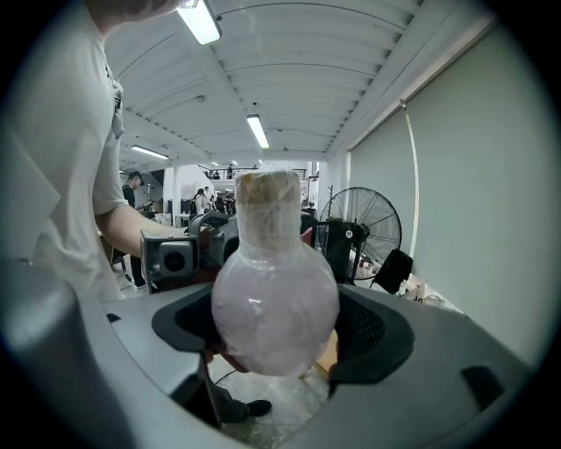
Input: Can you estimate how far the bulb at column 275, row 302 is from the point at column 229, row 137?
Output: 3.9m
Input: At what distance from the camera does the point at column 308, row 168 appear?
Output: 4.5m
Input: Of the point at column 372, row 186 and the bulb at column 275, row 302, which sits deeper in the scene?
Output: the point at column 372, row 186
